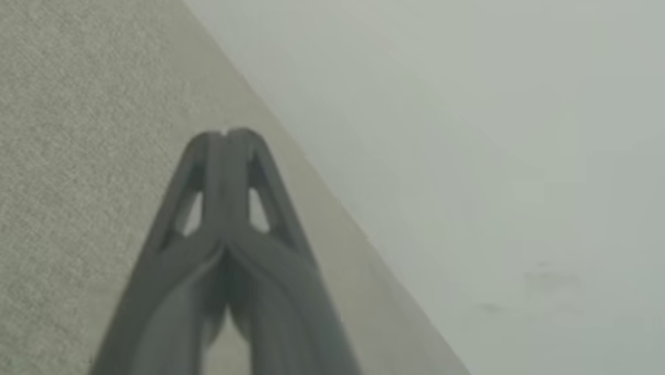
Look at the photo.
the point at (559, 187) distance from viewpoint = 82.6 cm
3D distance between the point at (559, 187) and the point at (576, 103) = 12.5 cm
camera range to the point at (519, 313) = 97.7 cm
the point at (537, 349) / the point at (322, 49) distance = 61.1 cm
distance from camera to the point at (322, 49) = 68.5 cm
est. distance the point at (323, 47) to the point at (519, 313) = 52.0 cm
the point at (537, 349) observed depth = 103.4 cm
